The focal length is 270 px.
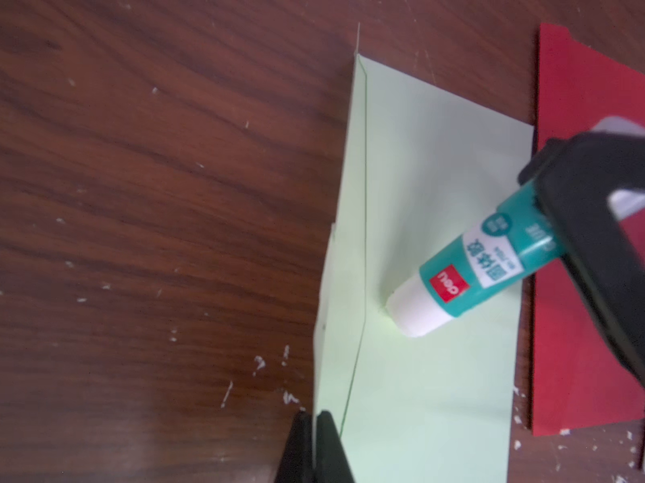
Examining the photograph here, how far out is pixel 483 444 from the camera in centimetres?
13.8

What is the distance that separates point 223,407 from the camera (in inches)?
3.76

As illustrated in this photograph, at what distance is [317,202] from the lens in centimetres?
11.6

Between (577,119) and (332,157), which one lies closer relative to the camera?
(332,157)

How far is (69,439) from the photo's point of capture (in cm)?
7.8

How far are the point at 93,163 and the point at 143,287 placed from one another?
0.137 ft

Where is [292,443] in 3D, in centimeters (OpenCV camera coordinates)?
(-0.8, 5.3, 7.3)

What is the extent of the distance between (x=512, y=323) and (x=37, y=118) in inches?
8.62

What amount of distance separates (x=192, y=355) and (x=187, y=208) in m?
0.050

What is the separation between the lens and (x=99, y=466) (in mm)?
80

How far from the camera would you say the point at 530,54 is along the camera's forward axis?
6.68 inches

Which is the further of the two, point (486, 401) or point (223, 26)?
point (486, 401)

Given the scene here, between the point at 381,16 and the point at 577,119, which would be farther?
the point at 577,119

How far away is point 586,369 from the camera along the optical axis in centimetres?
17.0

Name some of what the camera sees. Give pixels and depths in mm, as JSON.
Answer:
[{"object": "glue stick", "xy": [479, 268], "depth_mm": 95}, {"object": "envelope", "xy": [423, 167], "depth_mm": 136}]

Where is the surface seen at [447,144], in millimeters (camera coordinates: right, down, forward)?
(62, -45, 143)

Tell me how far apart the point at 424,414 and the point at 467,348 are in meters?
0.038

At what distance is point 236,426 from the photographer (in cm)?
9.6
